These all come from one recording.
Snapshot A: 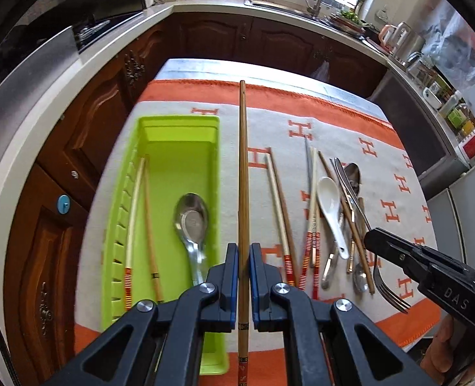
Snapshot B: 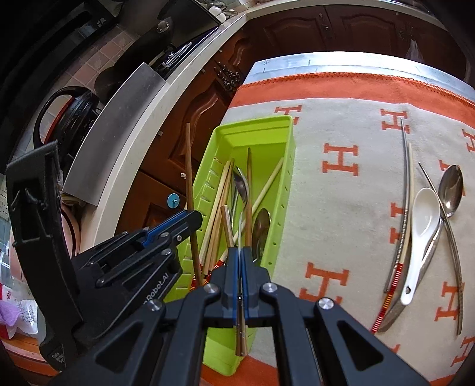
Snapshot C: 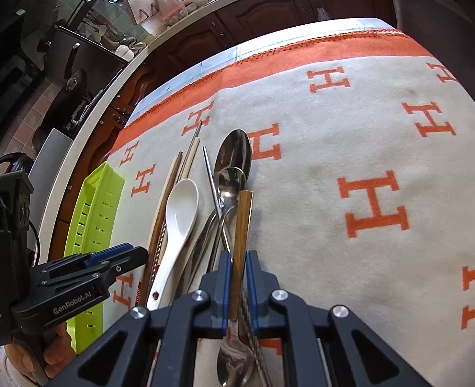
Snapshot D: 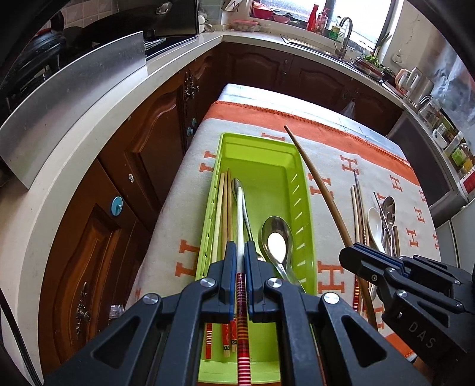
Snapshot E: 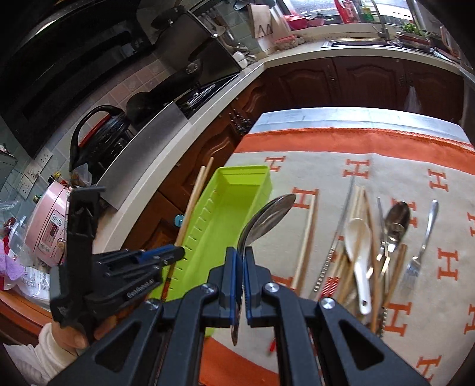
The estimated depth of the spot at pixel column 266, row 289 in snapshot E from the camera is 7.6 cm.
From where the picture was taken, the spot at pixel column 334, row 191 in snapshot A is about 27.1 cm away.
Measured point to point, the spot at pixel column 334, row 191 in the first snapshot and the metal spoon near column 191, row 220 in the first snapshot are 20.6 cm apart.
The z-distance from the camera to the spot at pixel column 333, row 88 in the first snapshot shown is 46.8 cm.
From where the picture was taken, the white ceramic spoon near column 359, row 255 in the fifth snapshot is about 18.4 cm away.
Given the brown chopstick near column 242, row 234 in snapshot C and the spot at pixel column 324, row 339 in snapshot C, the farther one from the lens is the brown chopstick near column 242, row 234 in snapshot C.
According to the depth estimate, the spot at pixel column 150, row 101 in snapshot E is 80.0 cm from the camera.
